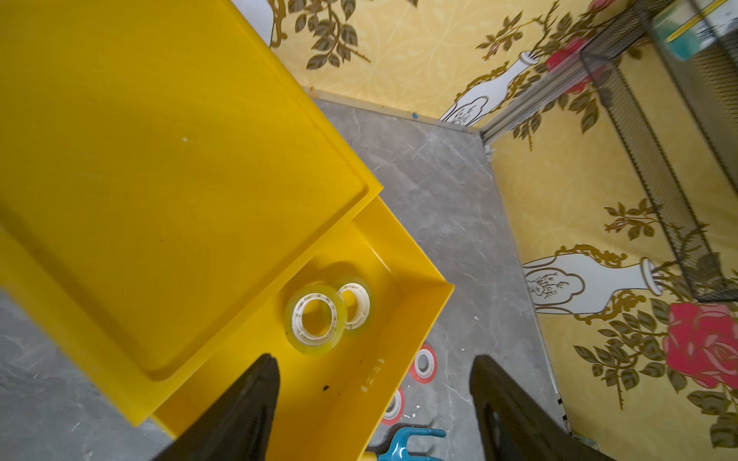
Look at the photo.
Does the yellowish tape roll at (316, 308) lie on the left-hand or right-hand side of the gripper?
Going by the photo, left.

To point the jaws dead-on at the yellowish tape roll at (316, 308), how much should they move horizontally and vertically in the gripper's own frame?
Move 44 mm to the left and 65 mm down.

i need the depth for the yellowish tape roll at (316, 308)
210 mm.

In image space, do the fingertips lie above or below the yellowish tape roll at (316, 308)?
The fingertips appear below the yellowish tape roll at (316, 308) in the picture.

